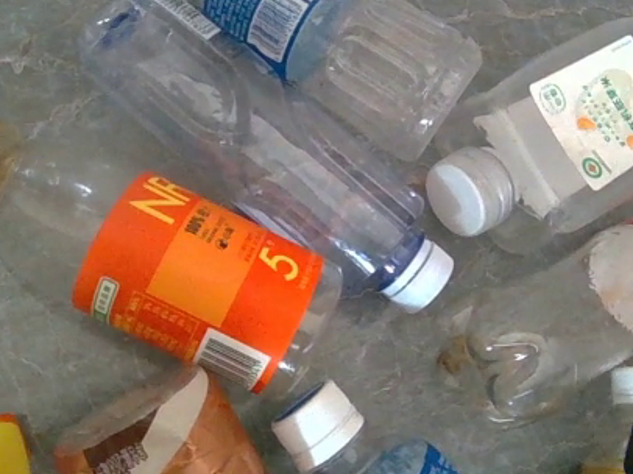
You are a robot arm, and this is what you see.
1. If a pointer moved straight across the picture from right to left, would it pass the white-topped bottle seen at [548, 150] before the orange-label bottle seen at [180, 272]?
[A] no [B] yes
[B] yes
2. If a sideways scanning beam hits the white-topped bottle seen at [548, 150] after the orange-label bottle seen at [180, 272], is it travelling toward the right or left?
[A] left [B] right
[B] right
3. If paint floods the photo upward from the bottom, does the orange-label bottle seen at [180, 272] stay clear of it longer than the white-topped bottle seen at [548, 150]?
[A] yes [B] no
[B] no
